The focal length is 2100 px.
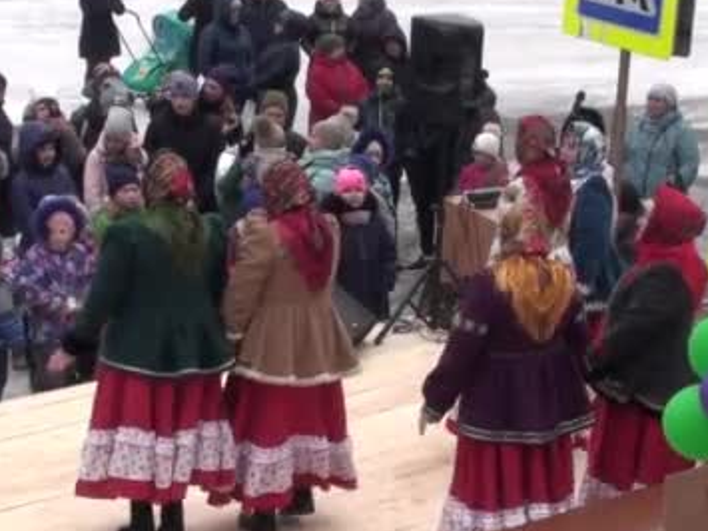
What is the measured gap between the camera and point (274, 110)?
13.4 metres

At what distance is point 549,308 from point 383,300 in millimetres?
4188

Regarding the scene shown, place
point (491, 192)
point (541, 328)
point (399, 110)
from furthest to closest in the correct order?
point (399, 110)
point (491, 192)
point (541, 328)

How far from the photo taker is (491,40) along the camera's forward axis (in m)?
27.1

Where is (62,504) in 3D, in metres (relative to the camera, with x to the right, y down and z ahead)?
(-1.25, 1.02, 9.01)

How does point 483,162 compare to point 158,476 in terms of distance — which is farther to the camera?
point 483,162

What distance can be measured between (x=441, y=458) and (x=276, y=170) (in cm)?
206

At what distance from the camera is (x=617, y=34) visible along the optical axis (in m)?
7.87

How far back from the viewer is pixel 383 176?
1279cm

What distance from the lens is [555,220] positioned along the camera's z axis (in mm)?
8264

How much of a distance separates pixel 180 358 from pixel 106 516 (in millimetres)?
1142

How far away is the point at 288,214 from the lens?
8.12 m

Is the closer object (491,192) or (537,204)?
(537,204)

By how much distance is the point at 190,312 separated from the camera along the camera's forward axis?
8.04 m

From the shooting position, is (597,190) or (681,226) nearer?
(681,226)

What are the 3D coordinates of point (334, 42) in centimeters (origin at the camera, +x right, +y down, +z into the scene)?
(-15, -166, 1563)

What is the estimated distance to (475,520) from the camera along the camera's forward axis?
25.3 feet

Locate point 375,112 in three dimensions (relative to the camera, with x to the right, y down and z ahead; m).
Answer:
(0.16, -1.10, 15.12)

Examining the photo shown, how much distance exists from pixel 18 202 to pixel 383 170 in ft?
7.79

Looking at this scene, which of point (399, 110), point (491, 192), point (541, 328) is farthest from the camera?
point (399, 110)

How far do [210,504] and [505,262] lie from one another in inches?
73.5

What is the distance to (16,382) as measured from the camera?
11597 millimetres

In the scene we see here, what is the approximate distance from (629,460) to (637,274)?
77 centimetres
